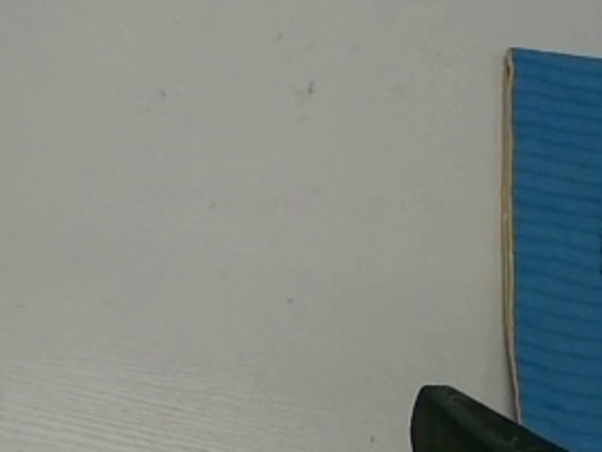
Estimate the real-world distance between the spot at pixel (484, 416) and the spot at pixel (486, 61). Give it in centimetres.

49.4 centimetres

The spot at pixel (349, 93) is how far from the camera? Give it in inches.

22.1 inches

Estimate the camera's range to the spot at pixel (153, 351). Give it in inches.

18.6 inches

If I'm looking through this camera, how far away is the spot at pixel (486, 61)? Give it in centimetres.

58.8 centimetres

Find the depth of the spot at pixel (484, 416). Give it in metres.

0.122 metres

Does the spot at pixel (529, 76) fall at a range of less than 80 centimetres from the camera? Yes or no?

Yes

